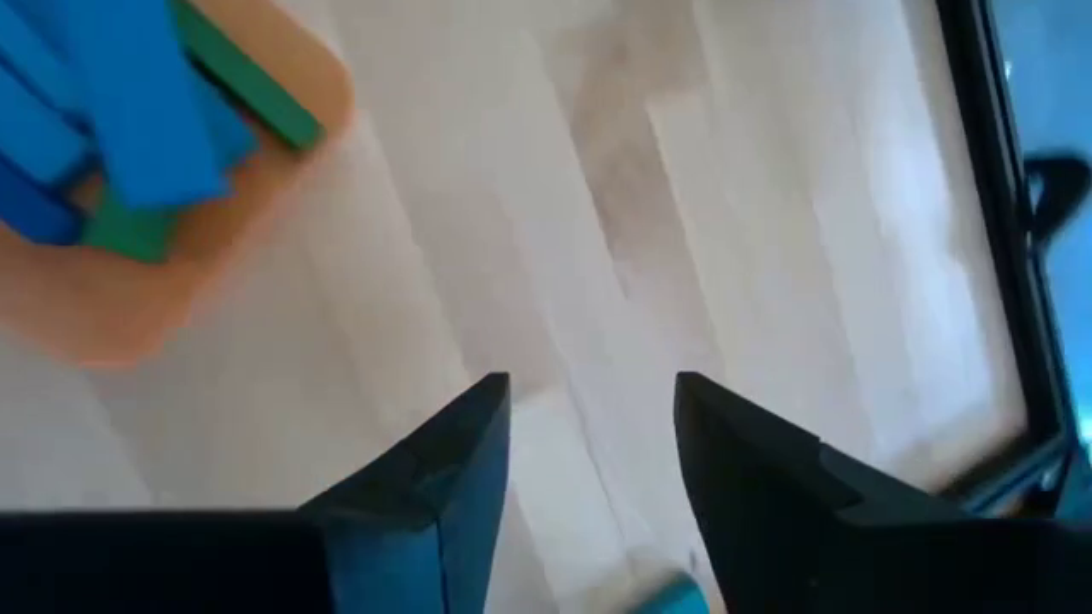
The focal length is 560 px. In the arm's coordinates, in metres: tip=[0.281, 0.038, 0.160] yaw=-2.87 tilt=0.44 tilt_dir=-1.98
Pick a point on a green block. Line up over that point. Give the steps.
Green block: at (222, 58)
Going straight down, the gripper lands at: (471, 338)
Gap right in the picture ~ -0.106 m
Gap up in the picture ~ 0.119 m
Picture right, in the arm's axes = (cos(yaw), sin(yaw)) = (cos(-2.87), sin(-2.87)) = (-0.963, -0.268)
Picture up, in the arm's axes = (-sin(yaw), cos(yaw)) = (0.268, -0.963)
Move = gap right * picture right + gap up * picture up = -0.106 * (-0.963, -0.268) + 0.119 * (0.268, -0.963) = (0.134, -0.086) m
New position = tip + move = (0.281, 0.038) + (0.134, -0.086) = (0.415, -0.048) m
Length of the move = sqrt(0.134**2 + (-0.086)**2) = 0.159 m
Lined up before the move (within 0.02 m)? 0.159 >= 0.02, so no
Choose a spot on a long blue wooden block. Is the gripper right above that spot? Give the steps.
Long blue wooden block: at (28, 53)
Going straight down, the gripper lands at: (471, 338)
Gap right in the picture ~ -0.162 m
Gap up in the picture ~ 0.106 m
Picture right, in the arm's axes = (cos(yaw), sin(yaw)) = (cos(-2.87), sin(-2.87)) = (-0.963, -0.268)
Picture up, in the arm's axes = (-sin(yaw), cos(yaw)) = (0.268, -0.963)
Move = gap right * picture right + gap up * picture up = -0.162 * (-0.963, -0.268) + 0.106 * (0.268, -0.963) = (0.184, -0.059) m
New position = tip + move = (0.281, 0.038) + (0.184, -0.059) = (0.465, -0.021) m
Length of the move = sqrt(0.184**2 + (-0.059)**2) = 0.193 m
Lined up (within 0.02 m)? 0.193 >= 0.02, so no
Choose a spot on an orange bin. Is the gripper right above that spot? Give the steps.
Orange bin: at (92, 304)
Going straight down, the gripper lands at: (471, 338)
Gap right in the picture ~ -0.158 m
Gap up in the picture ~ 0.018 m
Picture right, in the arm's axes = (cos(yaw), sin(yaw)) = (cos(-2.87), sin(-2.87)) = (-0.963, -0.268)
Picture up, in the arm's axes = (-sin(yaw), cos(yaw)) = (0.268, -0.963)
Move = gap right * picture right + gap up * picture up = -0.158 * (-0.963, -0.268) + 0.018 * (0.268, -0.963) = (0.157, 0.025) m
New position = tip + move = (0.281, 0.038) + (0.157, 0.025) = (0.438, 0.063) m
Length of the move = sqrt(0.157**2 + 0.025**2) = 0.159 m
Lined up (within 0.02 m)? 0.159 >= 0.02, so no
